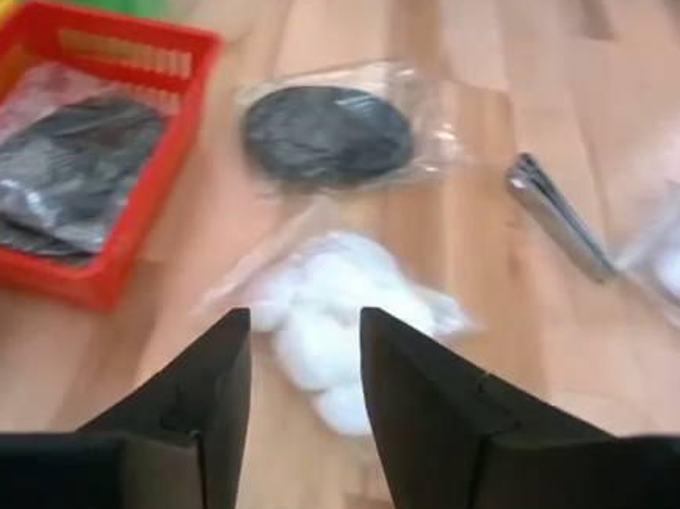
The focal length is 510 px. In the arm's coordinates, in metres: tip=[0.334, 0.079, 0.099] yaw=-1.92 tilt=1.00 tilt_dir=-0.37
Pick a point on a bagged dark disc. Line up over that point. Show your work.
Bagged dark disc: at (328, 135)
Where the gripper would land: (288, 461)
Error right in the picture ≈ 0.028 m
Error up in the picture ≈ 0.172 m
Picture right, in the arm's axes = (cos(yaw), sin(yaw)) = (cos(-1.92), sin(-1.92)) = (-0.342, -0.940)
Picture up, in the arm's axes = (-sin(yaw), cos(yaw)) = (0.940, -0.342)
Move = error right × picture right + error up × picture up = 0.028 × (-0.342, -0.940) + 0.172 × (0.940, -0.342) = (0.152, -0.085) m
Target = tip + move = (0.334, 0.079) + (0.152, -0.085) = (0.486, -0.006) m
Distance to move = √(0.152² + (-0.085)²) = 0.174 m
Lined up already (within 0.02 m)? 0.174 ≥ 0.02, so no
